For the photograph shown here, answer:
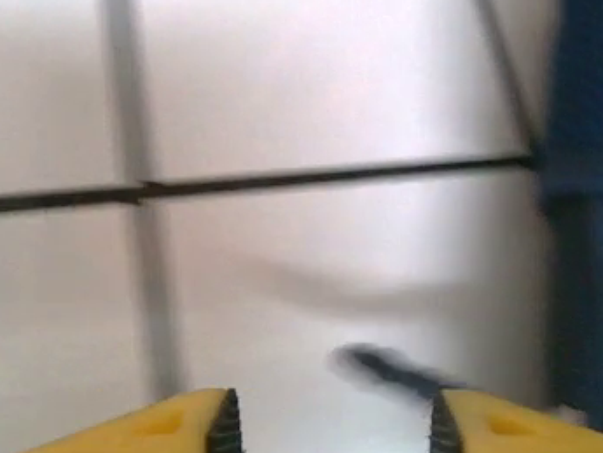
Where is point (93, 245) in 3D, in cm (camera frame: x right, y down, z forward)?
(-4.0, 0.3, 13.4)

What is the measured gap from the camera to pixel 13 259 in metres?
0.129

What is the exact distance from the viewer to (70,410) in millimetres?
124

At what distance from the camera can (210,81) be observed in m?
0.151

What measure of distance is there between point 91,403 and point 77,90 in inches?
2.41

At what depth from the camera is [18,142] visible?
0.134 m

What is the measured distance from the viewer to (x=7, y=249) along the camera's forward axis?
5.08 inches

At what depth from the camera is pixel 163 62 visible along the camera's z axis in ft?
0.487

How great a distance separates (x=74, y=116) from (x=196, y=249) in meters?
0.036

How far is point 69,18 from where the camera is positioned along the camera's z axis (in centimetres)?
14.4

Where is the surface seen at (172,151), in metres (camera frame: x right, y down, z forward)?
(-0.027, -0.016, 0.144)

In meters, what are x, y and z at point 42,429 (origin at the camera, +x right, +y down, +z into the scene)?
(-0.044, 0.034, 0.121)

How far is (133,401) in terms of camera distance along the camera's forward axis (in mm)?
129

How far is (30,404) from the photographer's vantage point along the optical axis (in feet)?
0.401
